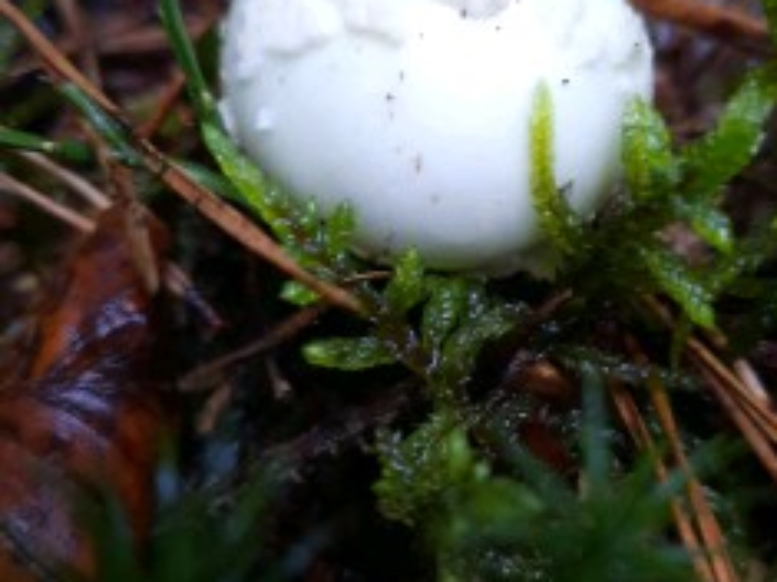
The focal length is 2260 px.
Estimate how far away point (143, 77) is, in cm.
24.1
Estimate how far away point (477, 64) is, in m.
0.199
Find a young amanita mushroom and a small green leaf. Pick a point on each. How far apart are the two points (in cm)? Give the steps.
Young amanita mushroom: at (434, 67), depth ≈ 19.8 cm
Small green leaf: at (547, 180), depth ≈ 20.0 cm
Offset across the image ≈ 1.4 cm
Depth offset = 20.0 - 19.8 = 0.2 cm
Straight-line distance = √(offset across the image² + depth offset²) = √(1.4² + 0.2²) = 1.4 cm
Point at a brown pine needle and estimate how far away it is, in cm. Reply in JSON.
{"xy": [702, 540], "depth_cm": 20.1}
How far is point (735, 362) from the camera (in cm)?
21.4
